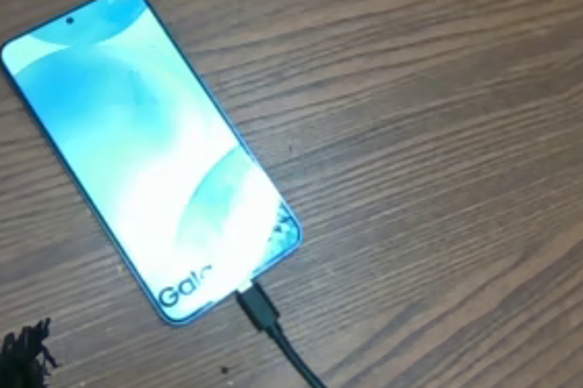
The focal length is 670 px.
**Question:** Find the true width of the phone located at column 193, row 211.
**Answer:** ~73 mm

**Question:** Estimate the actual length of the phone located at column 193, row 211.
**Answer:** ~157 mm

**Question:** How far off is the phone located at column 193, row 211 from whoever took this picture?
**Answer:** ~316 mm

